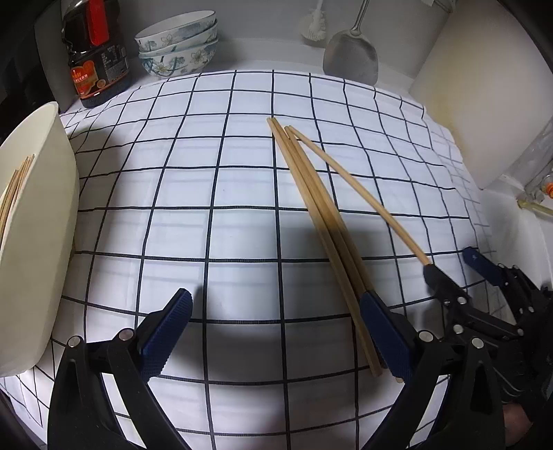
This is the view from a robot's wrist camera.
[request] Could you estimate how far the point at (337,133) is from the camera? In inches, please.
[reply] 8.0
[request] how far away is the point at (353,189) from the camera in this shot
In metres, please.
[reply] 0.172
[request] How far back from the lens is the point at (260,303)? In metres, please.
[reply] 0.124
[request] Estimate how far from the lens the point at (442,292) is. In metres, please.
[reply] 0.118
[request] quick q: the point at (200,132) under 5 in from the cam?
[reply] Nope
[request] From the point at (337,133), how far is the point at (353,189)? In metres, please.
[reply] 0.075
